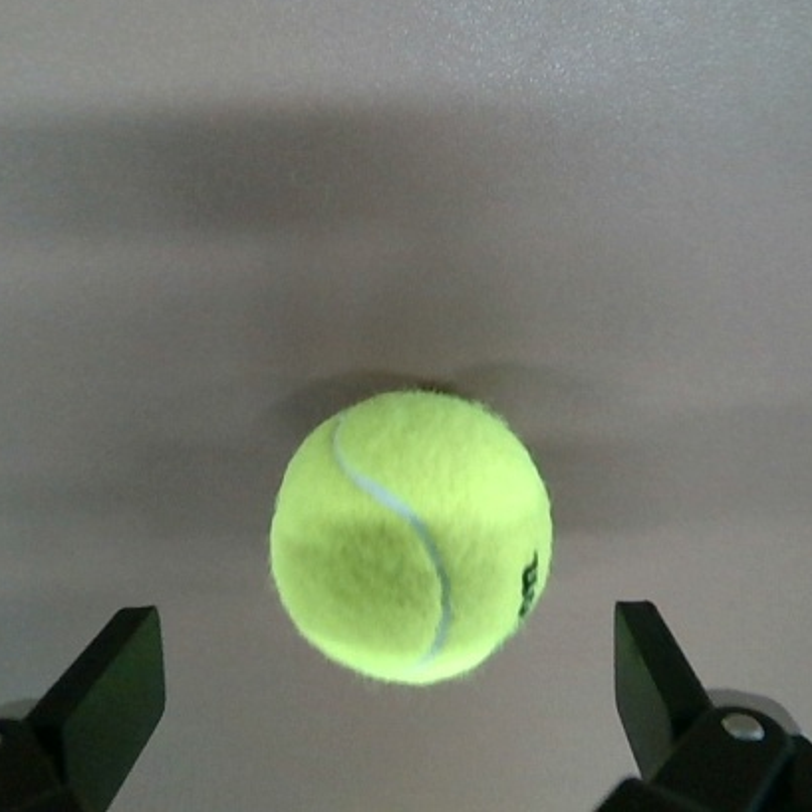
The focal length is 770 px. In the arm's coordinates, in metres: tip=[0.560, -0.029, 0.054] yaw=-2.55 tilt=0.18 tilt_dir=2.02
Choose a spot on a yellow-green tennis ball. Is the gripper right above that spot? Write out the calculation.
Yellow-green tennis ball: at (409, 525)
Where the gripper would land: (388, 618)
Error right in the image ≈ 0.005 m
Error up in the image ≈ 0.020 m
Image right, in the arm's axes = (cos(yaw), sin(yaw)) = (cos(-2.55), sin(-2.55)) = (-0.830, -0.558)
Image up, in the arm's axes = (-sin(yaw), cos(yaw)) = (0.558, -0.830)
Move = error right × image right + error up × image up = 0.005 × (-0.830, -0.558) + 0.020 × (0.558, -0.830) = (0.007, -0.019) m
Goal = tip + move = (0.560, -0.029) + (0.007, -0.019) = (0.567, -0.048) m
Distance to move = √(0.007² + (-0.019)²) = 0.02025 m
Lined up (within 0.02 m)? 0.02025 ≥ 0.02, so no
